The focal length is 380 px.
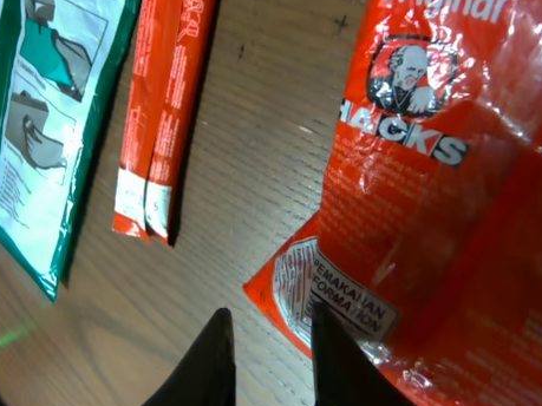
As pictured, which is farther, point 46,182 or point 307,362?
point 46,182

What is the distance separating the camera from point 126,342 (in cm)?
21.2

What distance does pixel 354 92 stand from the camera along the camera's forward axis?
0.091 m

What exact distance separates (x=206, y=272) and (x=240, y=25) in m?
0.102

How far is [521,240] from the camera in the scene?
2.93 inches

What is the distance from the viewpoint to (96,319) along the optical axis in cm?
22.2

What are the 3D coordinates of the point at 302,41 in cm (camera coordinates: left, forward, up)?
(-1.1, 12.7, 5.4)

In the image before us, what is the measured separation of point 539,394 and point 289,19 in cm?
12.1

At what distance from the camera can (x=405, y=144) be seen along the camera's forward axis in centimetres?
8.6

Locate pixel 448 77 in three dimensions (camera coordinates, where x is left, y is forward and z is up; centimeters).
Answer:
(-3.6, 7.8, 2.5)

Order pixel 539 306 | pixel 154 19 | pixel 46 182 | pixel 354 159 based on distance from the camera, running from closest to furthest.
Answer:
pixel 539 306 < pixel 354 159 < pixel 154 19 < pixel 46 182

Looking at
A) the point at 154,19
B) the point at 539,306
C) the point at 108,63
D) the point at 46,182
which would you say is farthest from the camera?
the point at 46,182

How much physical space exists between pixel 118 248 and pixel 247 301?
0.262 feet

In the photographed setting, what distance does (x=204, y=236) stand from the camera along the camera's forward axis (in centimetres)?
16.6

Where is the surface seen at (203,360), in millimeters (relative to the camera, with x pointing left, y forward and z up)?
(12, 67, -27)

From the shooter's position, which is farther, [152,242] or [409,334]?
[152,242]

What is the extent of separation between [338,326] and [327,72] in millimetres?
82

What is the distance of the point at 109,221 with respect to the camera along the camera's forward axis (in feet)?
0.645

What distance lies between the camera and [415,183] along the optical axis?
0.279 ft

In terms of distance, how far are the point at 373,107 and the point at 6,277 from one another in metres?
0.292

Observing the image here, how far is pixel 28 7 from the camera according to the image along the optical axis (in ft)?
0.560

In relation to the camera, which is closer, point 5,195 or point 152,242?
point 152,242

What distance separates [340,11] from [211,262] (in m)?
0.110
